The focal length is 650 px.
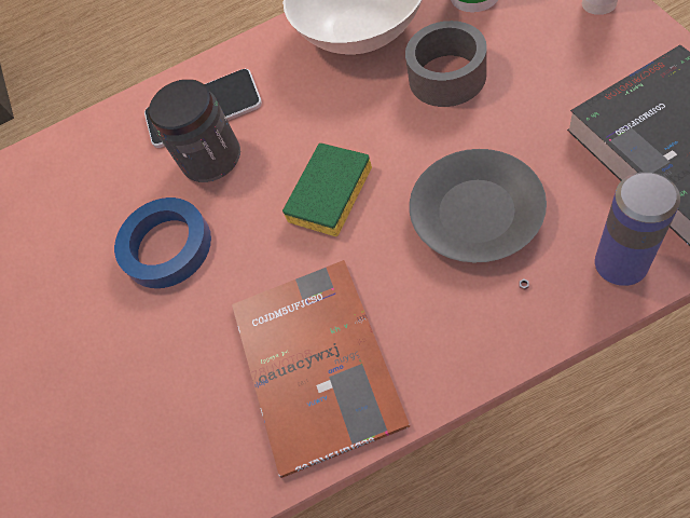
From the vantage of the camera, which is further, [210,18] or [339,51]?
[210,18]

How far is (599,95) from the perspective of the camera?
29.45 inches

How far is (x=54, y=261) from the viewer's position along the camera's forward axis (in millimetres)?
827

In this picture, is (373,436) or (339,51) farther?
(339,51)

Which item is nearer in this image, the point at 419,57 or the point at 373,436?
the point at 373,436

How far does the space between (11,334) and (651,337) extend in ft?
3.701

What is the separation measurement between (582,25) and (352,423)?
594 millimetres

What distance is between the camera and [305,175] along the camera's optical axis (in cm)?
78.5

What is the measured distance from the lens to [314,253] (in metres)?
0.761

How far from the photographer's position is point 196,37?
195.8 centimetres

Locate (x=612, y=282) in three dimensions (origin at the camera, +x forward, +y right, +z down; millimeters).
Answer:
(669, 276, 24)

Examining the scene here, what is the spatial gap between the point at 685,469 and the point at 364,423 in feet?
2.665

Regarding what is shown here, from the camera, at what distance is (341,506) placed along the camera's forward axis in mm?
1243

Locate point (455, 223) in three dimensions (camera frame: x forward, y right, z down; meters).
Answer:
(0.740, 0.126, -0.040)

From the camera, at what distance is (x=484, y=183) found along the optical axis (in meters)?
0.758

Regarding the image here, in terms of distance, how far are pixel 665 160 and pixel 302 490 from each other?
0.510 meters

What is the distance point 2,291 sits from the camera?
82.0cm
